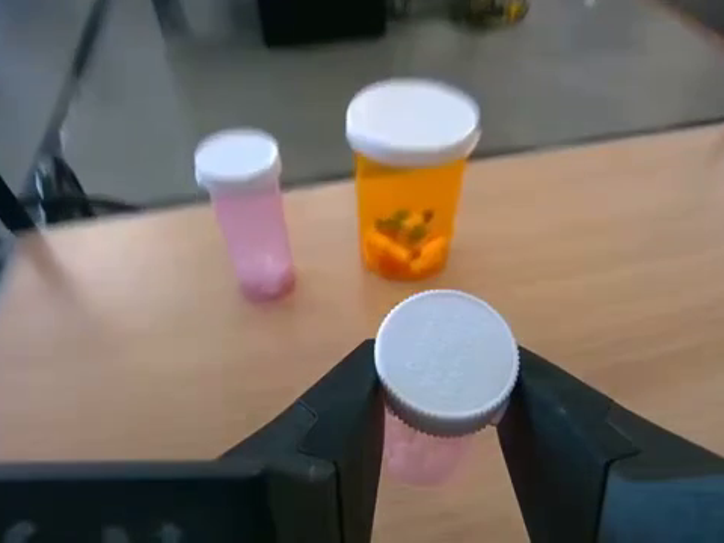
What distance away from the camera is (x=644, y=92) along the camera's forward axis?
6.578ft

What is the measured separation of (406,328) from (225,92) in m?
2.232

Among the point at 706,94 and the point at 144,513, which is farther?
the point at 706,94

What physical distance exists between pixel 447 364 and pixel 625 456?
0.111 ft

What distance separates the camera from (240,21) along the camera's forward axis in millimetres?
2548

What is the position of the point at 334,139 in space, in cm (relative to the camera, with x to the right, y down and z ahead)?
(-10.2, -49.5, 185.0)

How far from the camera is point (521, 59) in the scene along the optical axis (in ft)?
7.336

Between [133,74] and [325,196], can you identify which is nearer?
[325,196]

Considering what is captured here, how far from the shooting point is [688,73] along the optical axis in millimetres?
2115

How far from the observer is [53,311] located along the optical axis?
7.85 inches

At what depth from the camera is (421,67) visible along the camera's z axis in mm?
2205

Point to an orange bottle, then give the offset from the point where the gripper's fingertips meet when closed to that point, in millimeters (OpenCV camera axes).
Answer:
(411, 181), offset (-1, -50, 54)

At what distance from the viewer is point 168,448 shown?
0.160 metres

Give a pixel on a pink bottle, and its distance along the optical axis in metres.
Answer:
(243, 211), 0.163 metres

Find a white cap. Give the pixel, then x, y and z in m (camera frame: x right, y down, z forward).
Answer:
(445, 356), at (0.015, 0.015, 0.086)

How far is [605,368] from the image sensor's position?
6.81 inches

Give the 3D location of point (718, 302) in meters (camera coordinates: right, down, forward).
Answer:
(0.148, 0.013, 0.192)

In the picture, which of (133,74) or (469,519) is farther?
(133,74)

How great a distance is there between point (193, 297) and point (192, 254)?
0.085 ft

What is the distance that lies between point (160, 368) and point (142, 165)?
1798 mm
